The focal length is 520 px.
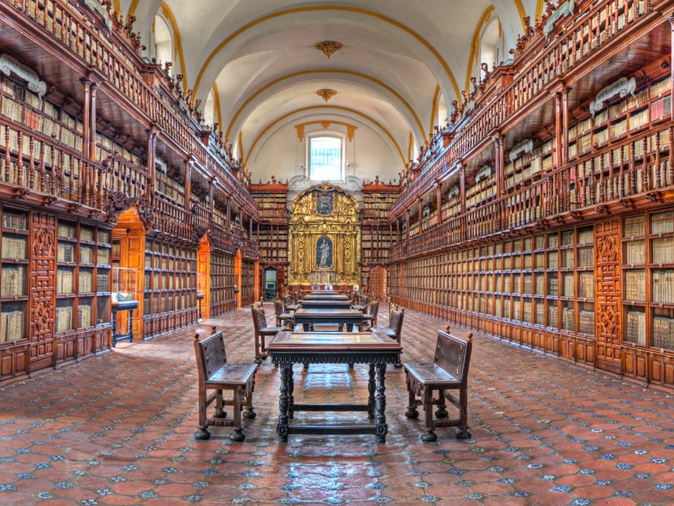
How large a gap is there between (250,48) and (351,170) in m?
12.3

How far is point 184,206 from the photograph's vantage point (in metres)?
13.8

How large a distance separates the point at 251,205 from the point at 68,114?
16.3 m

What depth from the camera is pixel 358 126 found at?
105 feet

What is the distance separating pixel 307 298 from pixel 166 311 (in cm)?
412

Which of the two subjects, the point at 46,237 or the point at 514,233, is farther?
the point at 514,233

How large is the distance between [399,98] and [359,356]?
23429 millimetres

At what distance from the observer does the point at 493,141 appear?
39.5 ft

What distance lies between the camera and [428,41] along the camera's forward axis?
62.7 ft

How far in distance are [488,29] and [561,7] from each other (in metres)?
7.29

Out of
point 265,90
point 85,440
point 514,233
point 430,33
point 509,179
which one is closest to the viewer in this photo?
point 85,440

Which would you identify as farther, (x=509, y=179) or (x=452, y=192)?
(x=452, y=192)

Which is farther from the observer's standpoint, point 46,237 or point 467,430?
point 46,237

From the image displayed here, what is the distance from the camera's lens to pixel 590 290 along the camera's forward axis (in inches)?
302

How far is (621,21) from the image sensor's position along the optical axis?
736 cm

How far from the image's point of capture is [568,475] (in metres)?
3.28

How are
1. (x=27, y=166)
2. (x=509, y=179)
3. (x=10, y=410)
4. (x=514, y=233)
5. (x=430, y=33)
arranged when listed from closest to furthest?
(x=10, y=410) → (x=27, y=166) → (x=514, y=233) → (x=509, y=179) → (x=430, y=33)

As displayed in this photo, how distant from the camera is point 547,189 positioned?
844cm

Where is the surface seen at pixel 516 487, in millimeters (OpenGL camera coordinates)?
(1056, -1383, -3080)

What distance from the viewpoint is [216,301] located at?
1761cm

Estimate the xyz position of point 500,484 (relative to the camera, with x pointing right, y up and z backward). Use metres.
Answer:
(0.98, -1.39, -3.13)

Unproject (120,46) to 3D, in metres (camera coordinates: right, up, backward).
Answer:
(-4.54, 4.33, -10.98)

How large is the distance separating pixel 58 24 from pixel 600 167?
793 centimetres
